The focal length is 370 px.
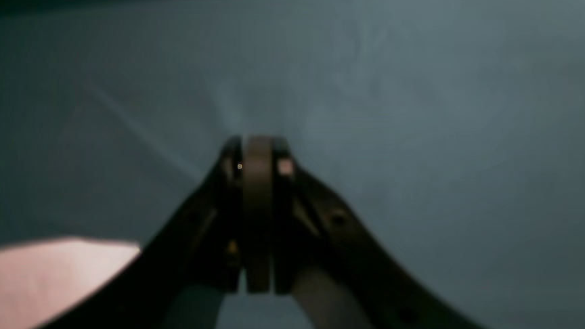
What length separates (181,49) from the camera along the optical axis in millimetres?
405

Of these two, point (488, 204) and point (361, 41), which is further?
point (361, 41)

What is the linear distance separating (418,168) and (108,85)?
0.322 meters

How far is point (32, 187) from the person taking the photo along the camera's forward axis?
0.332 meters

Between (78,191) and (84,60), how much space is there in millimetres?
174

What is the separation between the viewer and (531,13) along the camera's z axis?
0.387m

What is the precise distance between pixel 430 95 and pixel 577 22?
0.556 feet

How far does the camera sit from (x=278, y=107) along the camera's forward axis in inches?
13.78

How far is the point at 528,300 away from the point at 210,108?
292 mm

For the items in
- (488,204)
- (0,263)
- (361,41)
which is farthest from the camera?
(361,41)

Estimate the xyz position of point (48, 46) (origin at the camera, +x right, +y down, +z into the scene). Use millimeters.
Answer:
(-295, -143, 431)

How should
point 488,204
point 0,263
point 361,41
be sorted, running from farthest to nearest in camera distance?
point 361,41
point 488,204
point 0,263

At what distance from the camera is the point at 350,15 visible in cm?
40.8

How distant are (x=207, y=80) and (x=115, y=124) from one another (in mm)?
102

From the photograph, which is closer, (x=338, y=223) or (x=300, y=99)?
(x=338, y=223)

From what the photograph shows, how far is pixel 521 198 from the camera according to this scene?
0.281 metres

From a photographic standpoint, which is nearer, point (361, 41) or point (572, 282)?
point (572, 282)

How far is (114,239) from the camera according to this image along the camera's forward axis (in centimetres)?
29.8

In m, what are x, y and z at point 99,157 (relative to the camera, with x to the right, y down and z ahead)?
(-0.184, -0.007, 0.342)

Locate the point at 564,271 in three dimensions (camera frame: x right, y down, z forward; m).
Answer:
(0.175, 0.070, 0.250)

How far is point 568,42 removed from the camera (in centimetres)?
36.2

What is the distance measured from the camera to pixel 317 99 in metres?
0.350

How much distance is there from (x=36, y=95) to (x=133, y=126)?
135 mm
